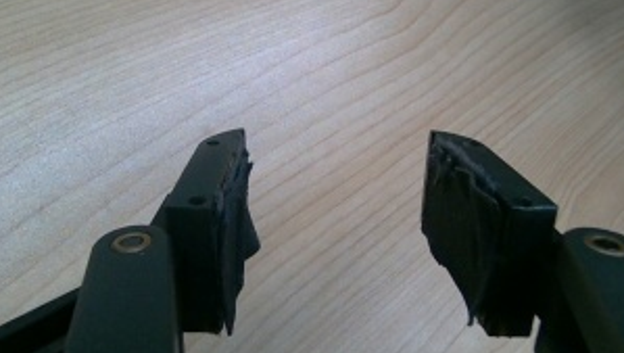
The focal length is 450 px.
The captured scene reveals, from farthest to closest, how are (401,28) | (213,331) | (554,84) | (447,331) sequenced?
(554,84) > (401,28) > (447,331) > (213,331)

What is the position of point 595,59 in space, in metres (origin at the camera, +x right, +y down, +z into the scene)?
(0.152, -0.063, 0.247)

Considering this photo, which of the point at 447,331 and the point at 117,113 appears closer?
the point at 117,113

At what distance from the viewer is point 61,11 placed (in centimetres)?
13.4

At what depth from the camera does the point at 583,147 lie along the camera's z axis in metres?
0.227

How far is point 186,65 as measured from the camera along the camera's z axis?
0.484 feet

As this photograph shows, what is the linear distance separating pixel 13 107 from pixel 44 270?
4.7 cm

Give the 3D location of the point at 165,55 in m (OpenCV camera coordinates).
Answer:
(-0.048, -0.040, 0.145)

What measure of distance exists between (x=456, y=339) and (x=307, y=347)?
60mm

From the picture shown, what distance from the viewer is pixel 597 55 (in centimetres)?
24.8

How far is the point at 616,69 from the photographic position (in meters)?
0.253

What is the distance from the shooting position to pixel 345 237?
160 millimetres

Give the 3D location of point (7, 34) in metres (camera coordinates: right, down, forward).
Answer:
(-0.089, -0.041, 0.126)

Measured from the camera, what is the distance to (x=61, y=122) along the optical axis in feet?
0.419

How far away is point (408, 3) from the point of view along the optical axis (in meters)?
0.196

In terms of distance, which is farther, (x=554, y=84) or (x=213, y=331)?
(x=554, y=84)

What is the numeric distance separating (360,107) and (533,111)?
0.314 ft

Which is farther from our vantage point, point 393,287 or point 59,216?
point 393,287

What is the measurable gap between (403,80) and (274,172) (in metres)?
0.071

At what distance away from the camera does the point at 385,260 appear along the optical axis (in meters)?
0.165

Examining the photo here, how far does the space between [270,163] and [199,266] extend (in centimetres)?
7.9

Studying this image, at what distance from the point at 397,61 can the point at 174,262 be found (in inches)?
5.52

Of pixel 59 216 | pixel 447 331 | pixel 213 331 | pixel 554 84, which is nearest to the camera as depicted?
pixel 213 331
